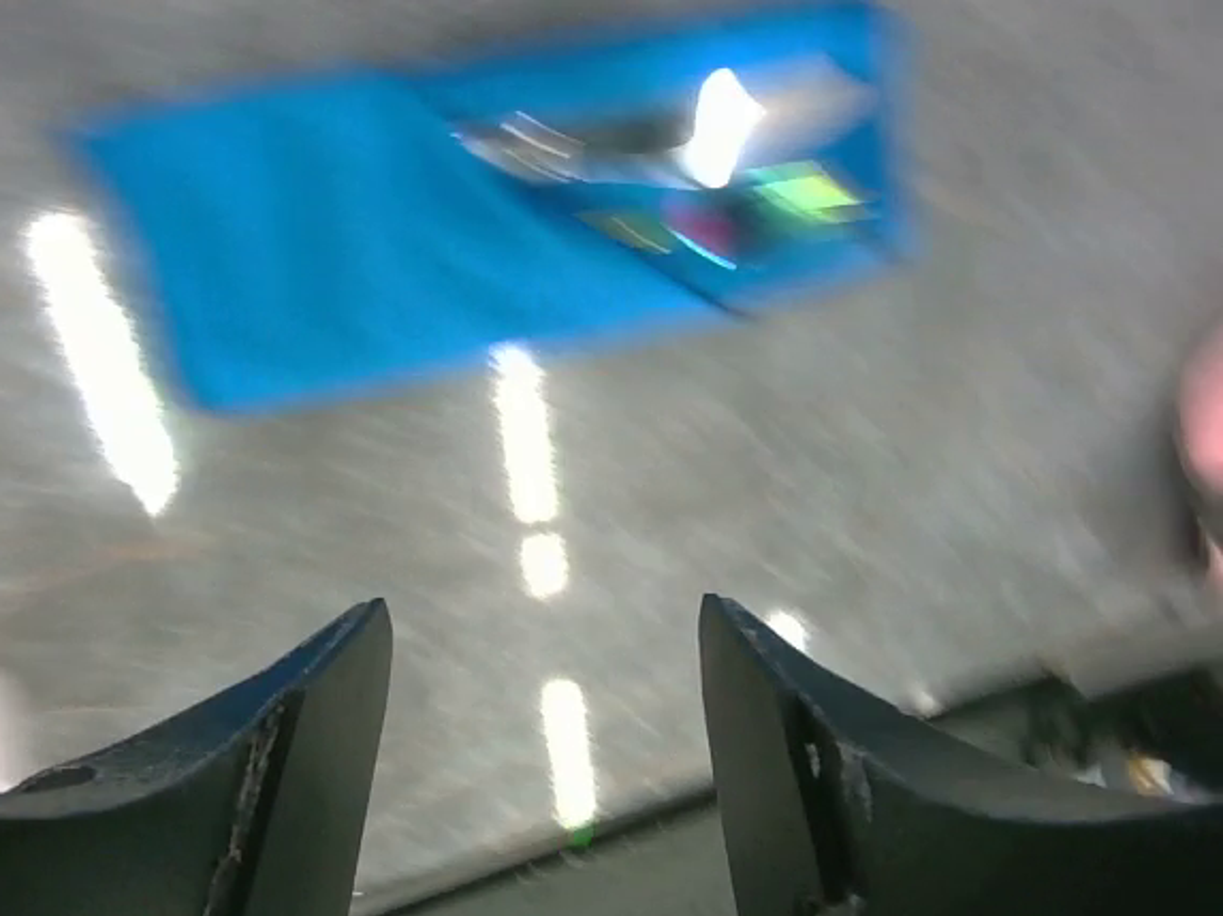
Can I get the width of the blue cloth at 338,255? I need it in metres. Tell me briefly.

Edge to edge, the blue cloth at 338,255 spans 0.085m.

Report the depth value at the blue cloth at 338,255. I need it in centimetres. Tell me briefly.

The blue cloth at 338,255 is at a depth of 24.4cm.

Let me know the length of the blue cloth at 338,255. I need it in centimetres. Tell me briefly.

The overall length of the blue cloth at 338,255 works out to 23.9cm.

